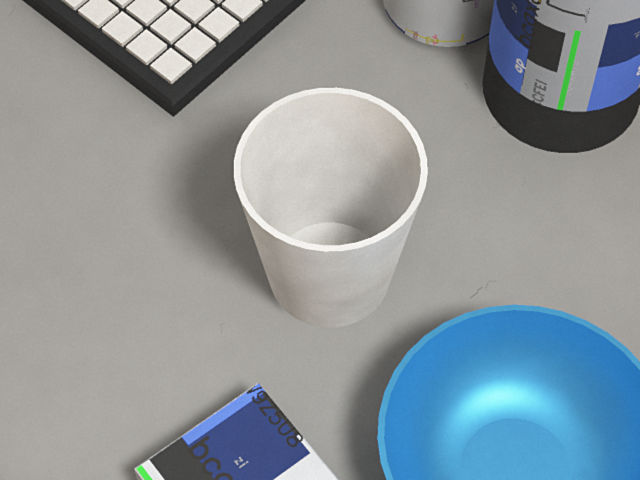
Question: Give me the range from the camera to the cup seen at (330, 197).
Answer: 0.806 metres

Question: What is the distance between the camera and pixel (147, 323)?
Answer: 0.798 metres

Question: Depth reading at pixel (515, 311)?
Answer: 0.751 metres

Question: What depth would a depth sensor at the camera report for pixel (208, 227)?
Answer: 0.826 metres

